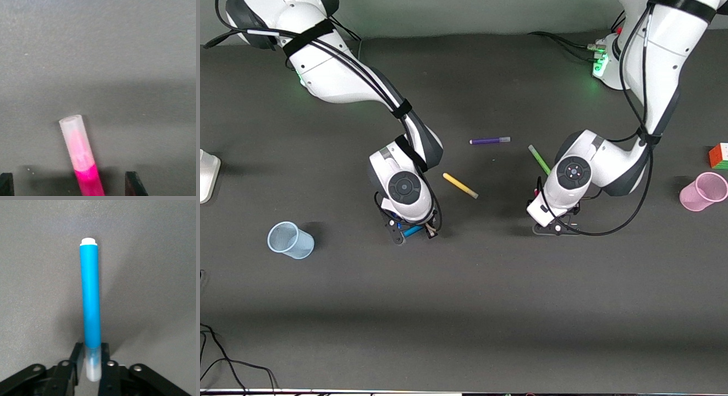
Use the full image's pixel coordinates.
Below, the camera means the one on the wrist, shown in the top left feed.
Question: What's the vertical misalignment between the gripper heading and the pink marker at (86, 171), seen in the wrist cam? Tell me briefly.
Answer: 17 millimeters up relative to the gripper axis.

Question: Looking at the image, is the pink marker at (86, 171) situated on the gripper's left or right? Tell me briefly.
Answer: Right, as far as I can tell.

